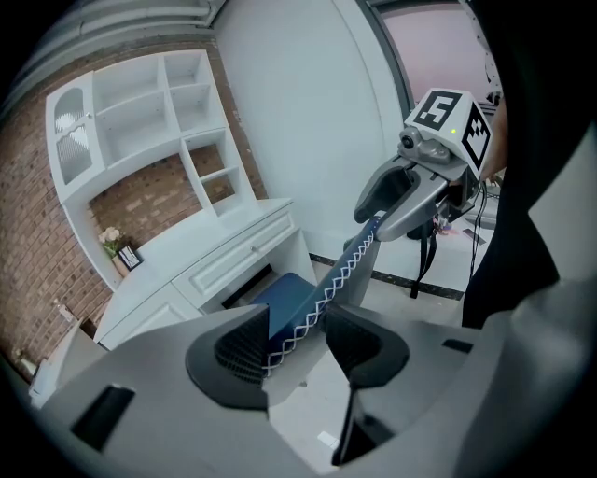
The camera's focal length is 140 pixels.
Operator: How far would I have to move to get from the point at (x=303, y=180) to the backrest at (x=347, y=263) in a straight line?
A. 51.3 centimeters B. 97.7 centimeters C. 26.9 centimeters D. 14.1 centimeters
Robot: B. 97.7 centimeters
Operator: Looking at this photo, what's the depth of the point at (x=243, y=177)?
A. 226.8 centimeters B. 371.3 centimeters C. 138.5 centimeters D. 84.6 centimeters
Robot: D. 84.6 centimeters
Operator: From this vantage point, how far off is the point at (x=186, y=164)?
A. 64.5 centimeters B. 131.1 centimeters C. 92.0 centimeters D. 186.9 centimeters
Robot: A. 64.5 centimeters
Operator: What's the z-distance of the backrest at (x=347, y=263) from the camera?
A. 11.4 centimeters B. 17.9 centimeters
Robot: A. 11.4 centimeters
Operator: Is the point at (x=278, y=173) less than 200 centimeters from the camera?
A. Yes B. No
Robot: A. Yes
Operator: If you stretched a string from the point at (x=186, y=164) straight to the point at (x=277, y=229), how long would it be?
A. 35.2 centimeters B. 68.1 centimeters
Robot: B. 68.1 centimeters
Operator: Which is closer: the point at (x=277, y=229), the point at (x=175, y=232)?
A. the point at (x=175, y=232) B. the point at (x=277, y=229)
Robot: B. the point at (x=277, y=229)
